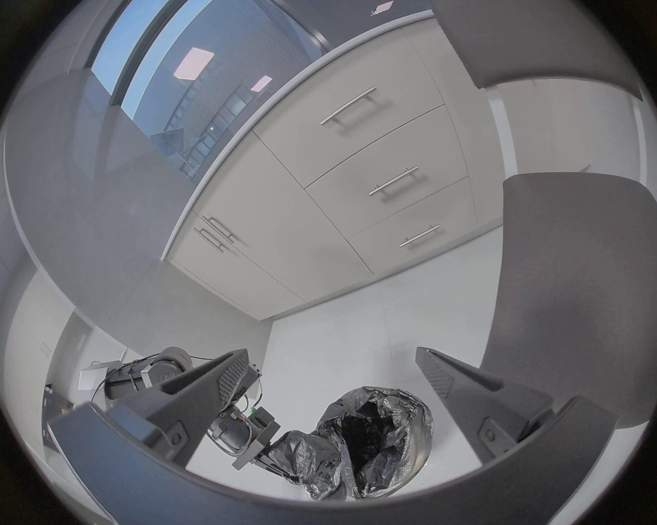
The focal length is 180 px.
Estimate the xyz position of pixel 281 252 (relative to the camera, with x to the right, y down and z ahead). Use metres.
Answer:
(-0.178, -0.042, 0.665)

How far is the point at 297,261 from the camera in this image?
2.287 ft

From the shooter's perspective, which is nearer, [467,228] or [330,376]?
[467,228]

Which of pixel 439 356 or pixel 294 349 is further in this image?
pixel 294 349

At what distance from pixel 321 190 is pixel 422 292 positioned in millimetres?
544

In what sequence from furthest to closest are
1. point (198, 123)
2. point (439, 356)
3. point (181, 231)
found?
1. point (198, 123)
2. point (181, 231)
3. point (439, 356)

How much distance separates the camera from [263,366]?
36.74 inches

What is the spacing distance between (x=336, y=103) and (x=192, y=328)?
41.33 inches

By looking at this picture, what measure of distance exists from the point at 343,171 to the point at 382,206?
6.28 inches

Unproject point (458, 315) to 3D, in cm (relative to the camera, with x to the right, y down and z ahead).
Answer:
(44.8, 18.0, 51.3)

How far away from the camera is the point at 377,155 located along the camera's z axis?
16.17 inches

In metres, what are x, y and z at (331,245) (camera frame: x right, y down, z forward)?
(0.012, -0.061, 0.634)

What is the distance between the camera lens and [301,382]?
0.721 meters

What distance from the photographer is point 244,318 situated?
98.8cm

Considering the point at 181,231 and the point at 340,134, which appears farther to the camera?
the point at 181,231

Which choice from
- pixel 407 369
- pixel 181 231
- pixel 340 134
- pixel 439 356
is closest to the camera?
pixel 439 356

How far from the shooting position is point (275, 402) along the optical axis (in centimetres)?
71.8

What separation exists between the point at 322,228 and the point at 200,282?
2.483 feet

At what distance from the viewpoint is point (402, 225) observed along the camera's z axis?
21.94 inches

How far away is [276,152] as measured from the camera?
0.418m

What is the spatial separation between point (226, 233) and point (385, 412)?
28.62 inches

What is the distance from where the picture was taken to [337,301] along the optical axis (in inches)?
36.51

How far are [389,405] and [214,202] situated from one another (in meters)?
0.745
